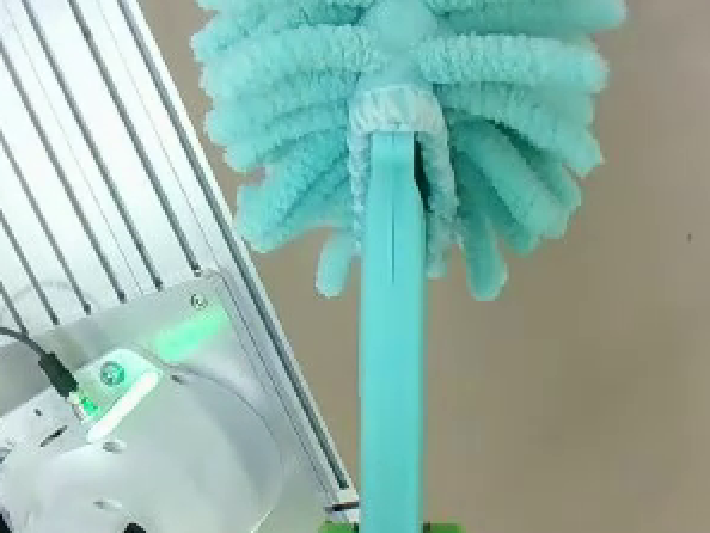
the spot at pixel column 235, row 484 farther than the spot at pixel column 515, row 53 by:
0.356m
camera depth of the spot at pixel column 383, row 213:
0.115m
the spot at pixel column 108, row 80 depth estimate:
0.450m
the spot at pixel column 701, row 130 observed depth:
0.301m
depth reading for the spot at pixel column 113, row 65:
0.446m
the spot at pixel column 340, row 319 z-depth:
0.367m
